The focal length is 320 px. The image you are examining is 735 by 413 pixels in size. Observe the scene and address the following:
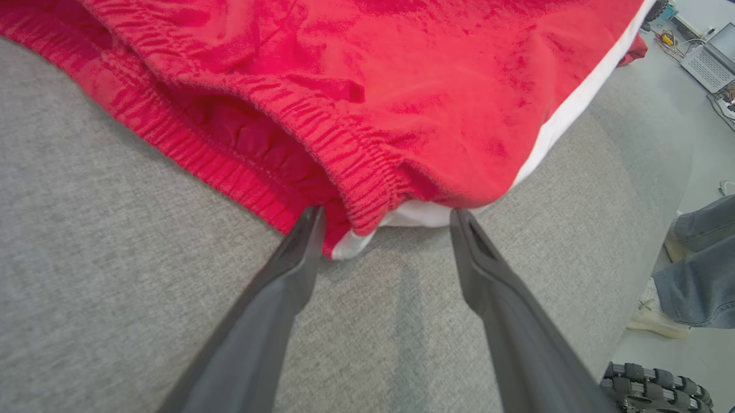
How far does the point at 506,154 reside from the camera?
13.5 centimetres

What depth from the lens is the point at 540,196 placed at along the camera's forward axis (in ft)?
0.592

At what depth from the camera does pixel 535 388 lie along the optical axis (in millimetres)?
58

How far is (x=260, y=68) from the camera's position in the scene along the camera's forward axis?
0.137 metres

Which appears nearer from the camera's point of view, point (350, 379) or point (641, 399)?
point (350, 379)

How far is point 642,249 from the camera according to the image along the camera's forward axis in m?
0.216

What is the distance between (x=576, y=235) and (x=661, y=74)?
2475 millimetres

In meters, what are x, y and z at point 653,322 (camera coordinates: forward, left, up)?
(0.604, -0.586, -0.240)

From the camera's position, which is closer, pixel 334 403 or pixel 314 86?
pixel 334 403

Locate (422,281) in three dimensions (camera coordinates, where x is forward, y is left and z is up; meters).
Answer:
(0.130, -0.022, -0.031)

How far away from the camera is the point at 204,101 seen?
0.118m

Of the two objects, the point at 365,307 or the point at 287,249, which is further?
the point at 365,307

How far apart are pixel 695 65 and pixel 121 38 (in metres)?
3.053

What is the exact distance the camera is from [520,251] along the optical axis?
0.516ft

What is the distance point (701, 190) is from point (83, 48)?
1781 millimetres

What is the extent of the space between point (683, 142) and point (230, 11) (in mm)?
478

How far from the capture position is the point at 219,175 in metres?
0.116

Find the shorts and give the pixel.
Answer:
(379, 108)
